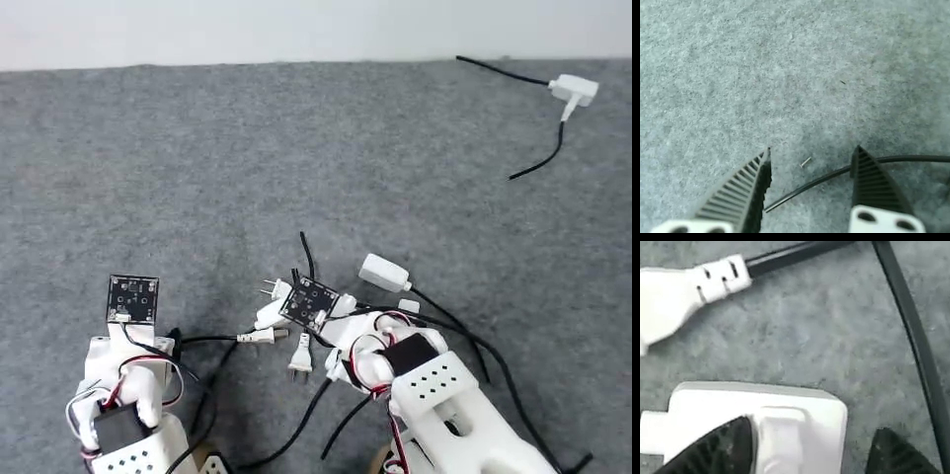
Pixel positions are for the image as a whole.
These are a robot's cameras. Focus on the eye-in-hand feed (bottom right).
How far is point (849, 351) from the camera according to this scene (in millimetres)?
145

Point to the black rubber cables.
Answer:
(911, 340)

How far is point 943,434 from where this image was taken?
141mm

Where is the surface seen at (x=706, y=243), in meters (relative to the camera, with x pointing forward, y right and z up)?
(0.133, -0.027, 0.034)

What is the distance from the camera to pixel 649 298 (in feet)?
0.412

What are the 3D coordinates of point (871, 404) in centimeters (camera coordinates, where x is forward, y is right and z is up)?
(15.0, 2.6, -1.6)

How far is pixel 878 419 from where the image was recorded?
0.152 meters

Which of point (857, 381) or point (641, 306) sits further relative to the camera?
point (857, 381)

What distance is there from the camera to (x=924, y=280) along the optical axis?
0.469 feet

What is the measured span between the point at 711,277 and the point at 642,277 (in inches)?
0.74

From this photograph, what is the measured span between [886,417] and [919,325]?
0.112ft

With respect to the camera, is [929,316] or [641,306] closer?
[641,306]

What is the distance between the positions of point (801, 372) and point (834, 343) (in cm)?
1.4

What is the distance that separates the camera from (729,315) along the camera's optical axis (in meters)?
0.137

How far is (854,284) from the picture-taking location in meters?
0.141

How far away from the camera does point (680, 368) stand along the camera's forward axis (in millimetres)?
139
